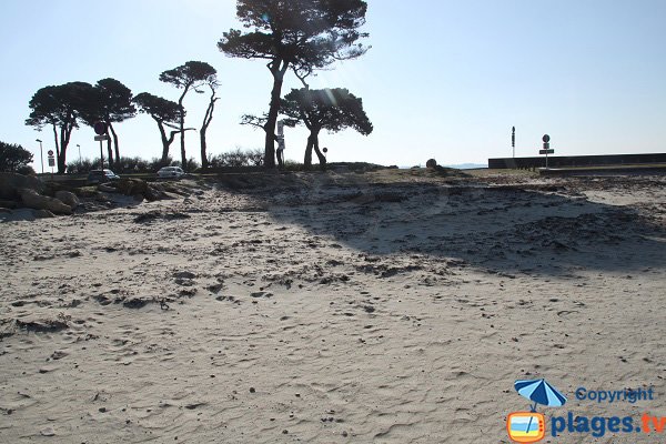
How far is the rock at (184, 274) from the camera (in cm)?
689.5
